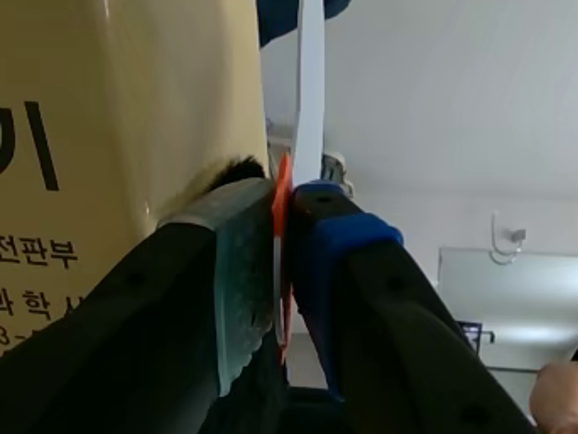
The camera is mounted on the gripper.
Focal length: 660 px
From this vantage point, how far off is point (457, 95)? Measure in centimeters. Number only.
180
Depth reading at point (555, 161)? Measure in centimeters. Number only.
209
is the camera less than 300 centimeters away from point (567, 54)
(Y/N)
Y
